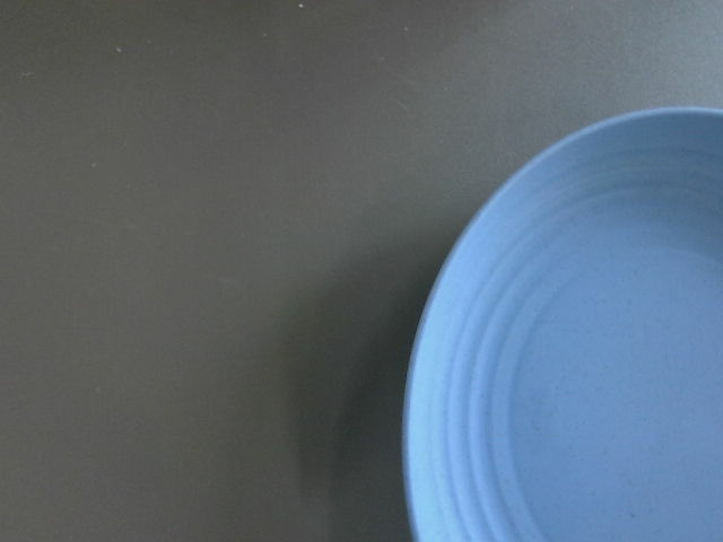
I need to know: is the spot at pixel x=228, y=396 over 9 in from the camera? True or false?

False

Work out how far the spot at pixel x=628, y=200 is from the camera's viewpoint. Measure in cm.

Looks like 19.8 cm.

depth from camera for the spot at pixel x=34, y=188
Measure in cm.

Maybe 17.6 cm.

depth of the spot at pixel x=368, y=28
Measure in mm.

The depth is 202 mm.

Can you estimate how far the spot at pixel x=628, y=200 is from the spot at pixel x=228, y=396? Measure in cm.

I'd say 16.2 cm.

